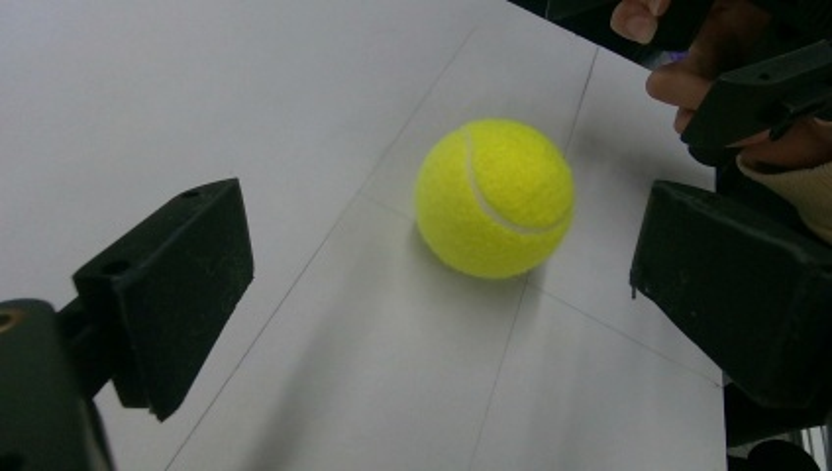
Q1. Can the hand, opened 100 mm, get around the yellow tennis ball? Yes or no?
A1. yes

